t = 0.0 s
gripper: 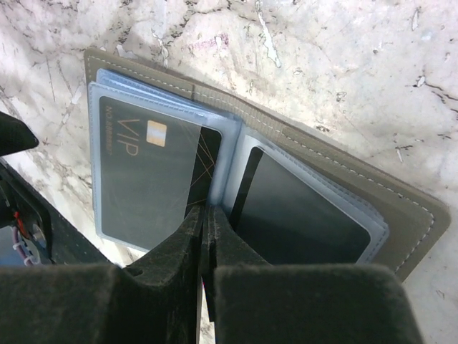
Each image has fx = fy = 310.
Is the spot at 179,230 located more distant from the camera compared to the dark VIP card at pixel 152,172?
No

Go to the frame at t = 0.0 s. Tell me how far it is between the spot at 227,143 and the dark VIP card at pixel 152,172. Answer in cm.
It's about 4.2cm.

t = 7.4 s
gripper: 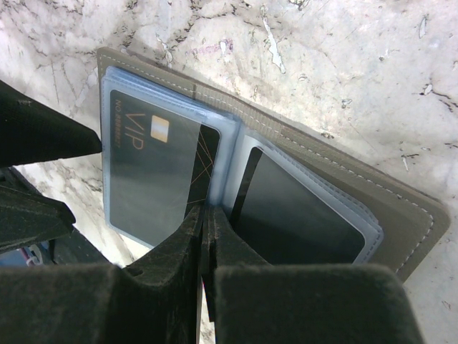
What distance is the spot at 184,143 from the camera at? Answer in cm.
I'd estimate 13.3cm.

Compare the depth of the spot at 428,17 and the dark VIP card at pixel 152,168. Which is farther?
It's the dark VIP card at pixel 152,168.

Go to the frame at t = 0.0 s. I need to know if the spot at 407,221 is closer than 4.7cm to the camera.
No

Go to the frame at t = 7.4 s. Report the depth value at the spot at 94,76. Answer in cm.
That's 18.9cm.

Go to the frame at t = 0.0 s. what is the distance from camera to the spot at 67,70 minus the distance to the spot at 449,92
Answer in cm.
by 12.2cm

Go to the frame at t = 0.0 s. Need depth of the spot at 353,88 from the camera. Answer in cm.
9.8cm from the camera.

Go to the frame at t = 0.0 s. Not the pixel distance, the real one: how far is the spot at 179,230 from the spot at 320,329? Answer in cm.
I'd say 8.2cm.

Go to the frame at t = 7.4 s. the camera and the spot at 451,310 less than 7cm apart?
No

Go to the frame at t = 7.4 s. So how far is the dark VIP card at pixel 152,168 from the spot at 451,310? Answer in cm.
Estimated: 12.6cm.

